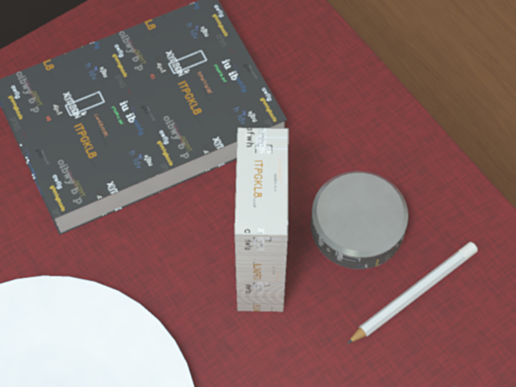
[INFO] object width the can: 3 inches
[INFO] the can z-depth: 42 inches
